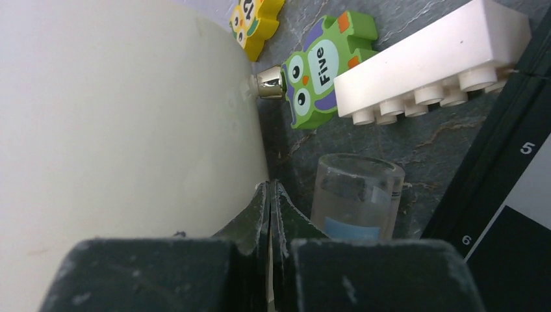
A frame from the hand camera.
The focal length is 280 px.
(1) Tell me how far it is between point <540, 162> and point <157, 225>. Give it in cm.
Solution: Approx. 13.9 cm
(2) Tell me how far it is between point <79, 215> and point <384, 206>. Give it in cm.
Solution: Approx. 13.0 cm
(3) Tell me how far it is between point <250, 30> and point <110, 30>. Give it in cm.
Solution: Approx. 13.2 cm
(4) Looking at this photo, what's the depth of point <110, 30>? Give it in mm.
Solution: Approx. 128 mm
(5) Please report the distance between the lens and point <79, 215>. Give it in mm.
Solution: Approx. 105 mm
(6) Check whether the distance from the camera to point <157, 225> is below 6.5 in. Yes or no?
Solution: Yes
